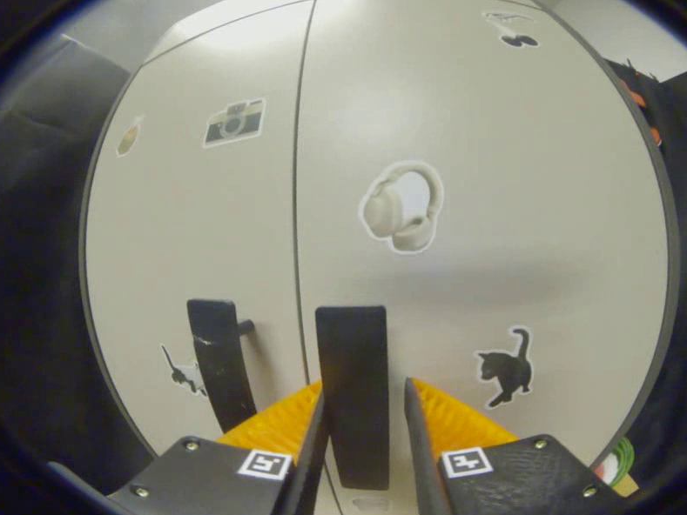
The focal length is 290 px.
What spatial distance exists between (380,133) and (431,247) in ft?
0.281

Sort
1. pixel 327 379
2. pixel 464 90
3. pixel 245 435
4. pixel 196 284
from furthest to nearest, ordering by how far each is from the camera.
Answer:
pixel 196 284 > pixel 464 90 > pixel 327 379 > pixel 245 435

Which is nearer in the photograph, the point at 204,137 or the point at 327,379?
the point at 327,379

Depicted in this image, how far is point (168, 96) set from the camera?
19.9 cm

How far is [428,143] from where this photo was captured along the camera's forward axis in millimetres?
150

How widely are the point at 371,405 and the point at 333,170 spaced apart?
5.79 inches

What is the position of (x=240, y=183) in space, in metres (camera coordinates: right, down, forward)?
(-0.073, -0.058, 0.180)

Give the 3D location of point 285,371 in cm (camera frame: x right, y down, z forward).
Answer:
(-4.0, 8.6, 16.9)

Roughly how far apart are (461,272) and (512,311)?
4.0 centimetres

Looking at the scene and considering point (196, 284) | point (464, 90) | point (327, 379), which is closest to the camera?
point (327, 379)

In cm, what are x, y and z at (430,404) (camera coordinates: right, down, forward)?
(3.7, 7.5, 10.4)

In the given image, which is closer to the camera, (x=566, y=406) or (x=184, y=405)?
(x=566, y=406)

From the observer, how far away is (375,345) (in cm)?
11.3

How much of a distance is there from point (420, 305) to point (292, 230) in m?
0.093

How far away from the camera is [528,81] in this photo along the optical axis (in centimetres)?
13.3

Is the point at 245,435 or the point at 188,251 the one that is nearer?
the point at 245,435

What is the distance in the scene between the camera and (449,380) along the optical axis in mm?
139

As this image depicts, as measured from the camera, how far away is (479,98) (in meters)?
0.142

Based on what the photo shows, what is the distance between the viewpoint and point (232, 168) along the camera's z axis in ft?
0.595

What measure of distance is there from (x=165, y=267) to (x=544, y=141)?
293 millimetres

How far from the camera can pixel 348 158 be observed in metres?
0.160

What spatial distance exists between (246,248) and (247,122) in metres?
0.110

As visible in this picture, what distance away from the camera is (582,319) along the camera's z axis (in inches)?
4.83
